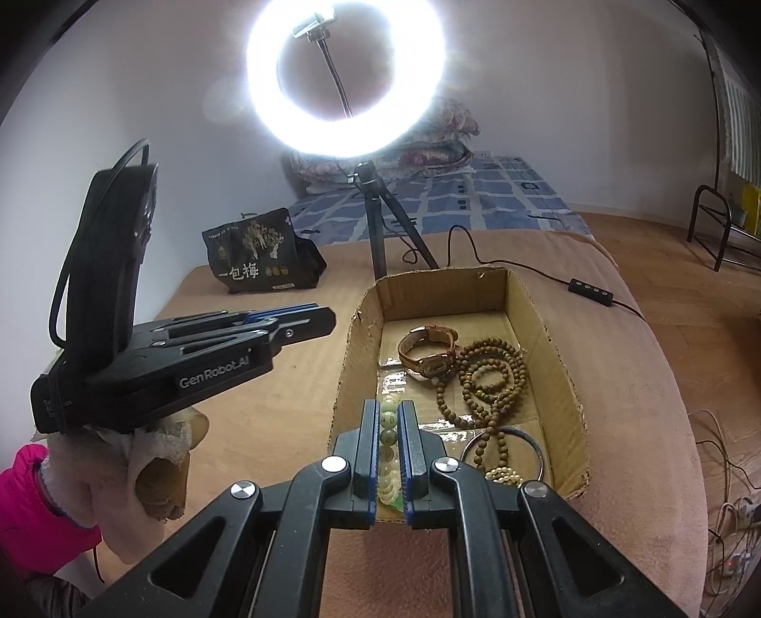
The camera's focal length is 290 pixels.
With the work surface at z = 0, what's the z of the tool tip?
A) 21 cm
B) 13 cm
B
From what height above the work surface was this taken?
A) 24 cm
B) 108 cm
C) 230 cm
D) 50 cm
A
